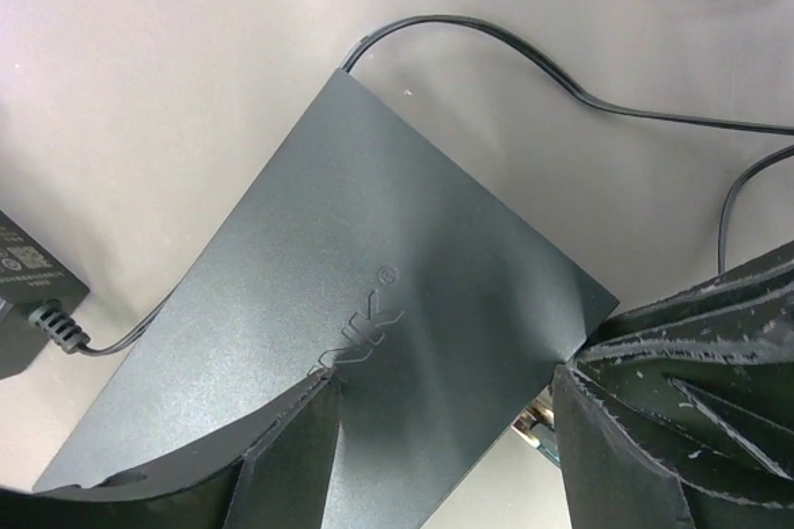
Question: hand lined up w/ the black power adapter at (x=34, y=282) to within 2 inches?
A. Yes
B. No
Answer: B

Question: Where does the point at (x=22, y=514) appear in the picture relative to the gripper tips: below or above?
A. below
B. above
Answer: A

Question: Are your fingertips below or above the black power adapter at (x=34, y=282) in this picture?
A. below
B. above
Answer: A

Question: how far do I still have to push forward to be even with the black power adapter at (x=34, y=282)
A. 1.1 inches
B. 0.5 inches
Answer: A

